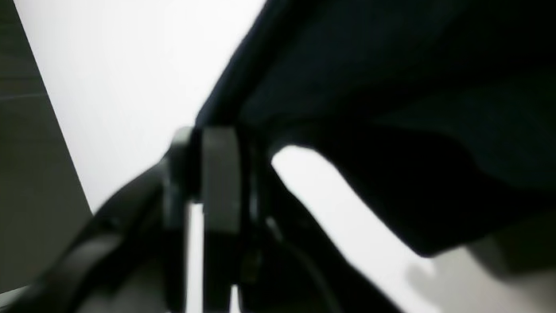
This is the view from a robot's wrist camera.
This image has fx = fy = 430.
> Could you tell me how far apart the point at 551,130 and the point at 114,76 really are? Report lengths in cm.
About 35.9 centimetres apart.
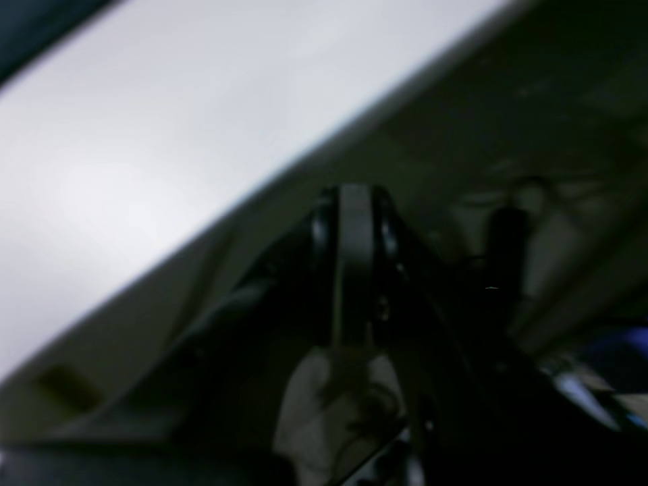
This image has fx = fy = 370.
> Could you tell me how far apart the point at 5,106 and the point at 62,142 really are? Report lengths in cm.
About 4.0 centimetres apart.
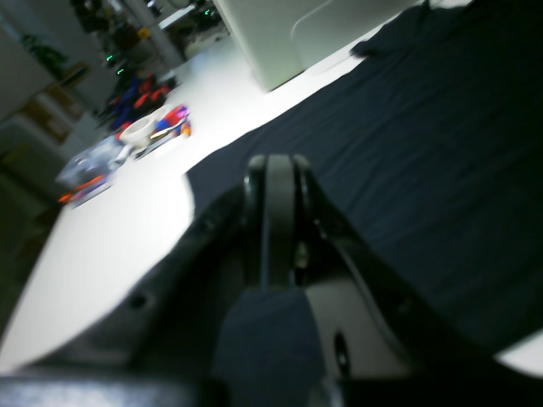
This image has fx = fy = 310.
> Could you tell me how far apart the point at 184,217 and the point at 456,279 really are? Report lengths in cm.
About 42.0 centimetres apart.
